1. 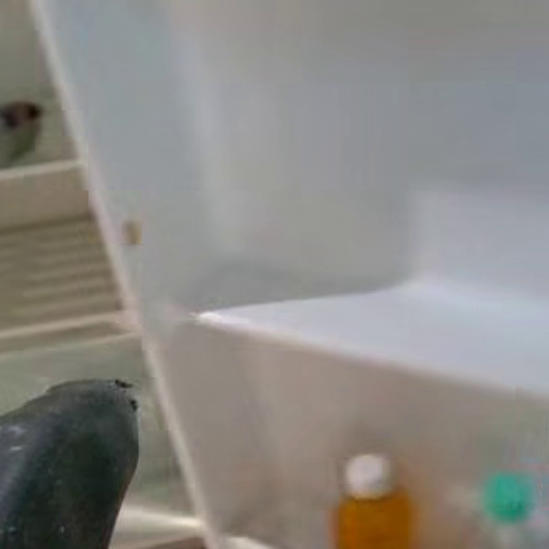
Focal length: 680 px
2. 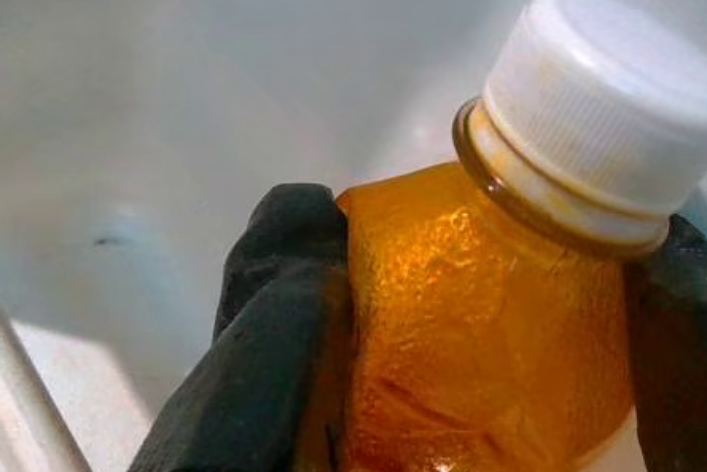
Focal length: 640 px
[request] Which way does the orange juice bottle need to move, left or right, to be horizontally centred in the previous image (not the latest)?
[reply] Left.
